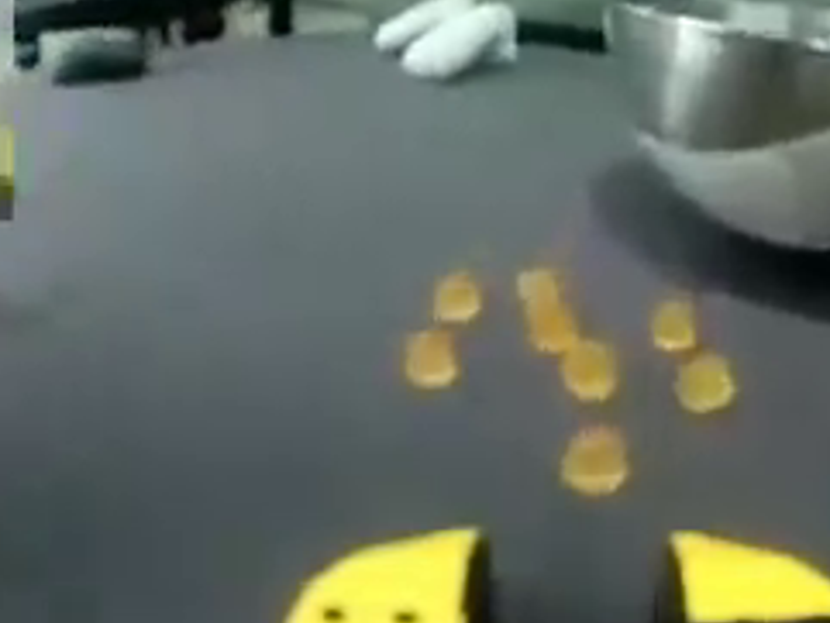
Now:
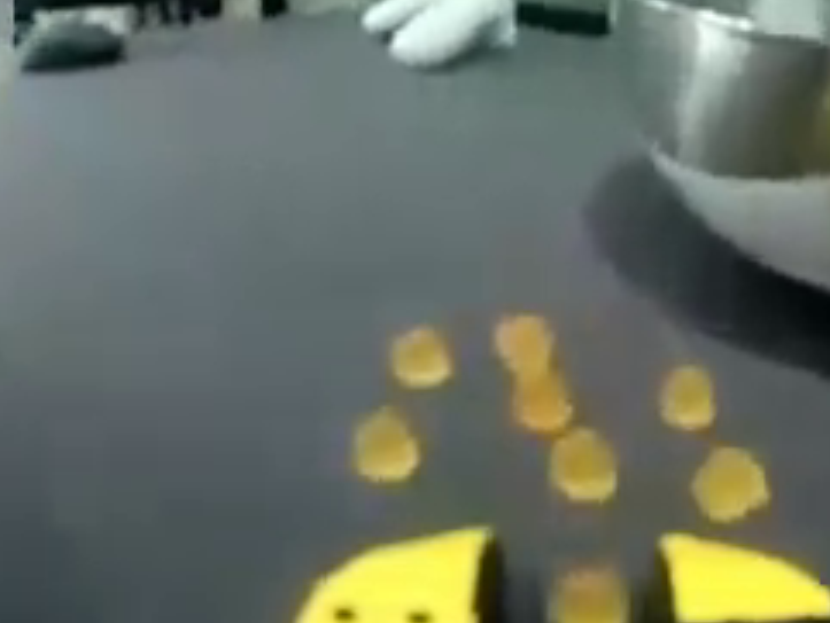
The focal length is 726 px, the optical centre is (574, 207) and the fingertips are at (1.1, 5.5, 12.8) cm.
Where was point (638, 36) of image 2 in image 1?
[628, 42]
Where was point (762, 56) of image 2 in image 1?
[734, 53]
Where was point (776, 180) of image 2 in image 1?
[744, 150]
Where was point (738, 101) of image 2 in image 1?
[715, 91]
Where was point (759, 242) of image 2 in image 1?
[734, 208]
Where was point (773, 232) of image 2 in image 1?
[744, 196]
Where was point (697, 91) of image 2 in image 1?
[679, 85]
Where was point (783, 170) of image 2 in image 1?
[751, 142]
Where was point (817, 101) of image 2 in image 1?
[787, 91]
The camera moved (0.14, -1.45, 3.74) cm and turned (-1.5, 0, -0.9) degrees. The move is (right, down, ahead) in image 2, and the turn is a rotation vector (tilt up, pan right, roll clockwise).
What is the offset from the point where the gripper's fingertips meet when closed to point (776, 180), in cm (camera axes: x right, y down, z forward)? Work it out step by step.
Match in image 1: (744, 150)
Lens distortion: small
Without the rotation = (744, 150) rotated by (1.5, 0, 0.9) degrees = (745, 134)
Parallax in y = 134 - 180 = -46 px
Pixels from centre = 134 - 207 = -73 px
Depth = (focal length · move down - pixels from centre · move ahead) / parallax = (726 · (-1.45) - (-73) · 3.74) / (-46) = (-1052.7 - (-273.02)) / (-46) = -779.68 / (-46) = 16.9 cm
Right of the camera = (x - centre x) · depth / focal length = (776 - 574) · 16.9 / 726 = 4.7 cm
Down from the camera = (y - centre y) · depth / focal length = (180 - 207) · 16.9 / 726 = -0.6 cm
Offset = (right, down, depth) - fingertips = (4.7, -0.6, 16.9) - (1.1, 5.5, 12.8) = (3.6, -6.1, 4.1) cm
Between the fingers? no
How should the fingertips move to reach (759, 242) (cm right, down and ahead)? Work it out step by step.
Match in image 1: (734, 208)
Lens distortion: small
Without the rotation = (734, 208) rotated by (1.5, 0, 0.9) degrees = (734, 192)
Parallax in y = 192 - 242 = -50 px
Pixels from centre = 192 - 207 = -15 px
Depth = (focal length · move down - pixels from centre · move ahead) / parallax = (726 · (-1.45) - (-15) · 3.74) / (-50) = (-1052.7 - (-56.1)) / (-50) = -996.6 / (-50) = 19.9 cm
Right of the camera = (x - centre x) · depth / focal length = (759 - 574) · 19.9 / 726 = 5.1 cm
Down from the camera = (y - centre y) · depth / focal length = (242 - 207) · 19.9 / 726 = 1.0 cm
Offset = (right, down, depth) - fingertips = (5.1, 1.0, 19.9) - (1.1, 5.5, 12.8) = (4.0, -4.5, 7.1) cm
Between the fingers? no
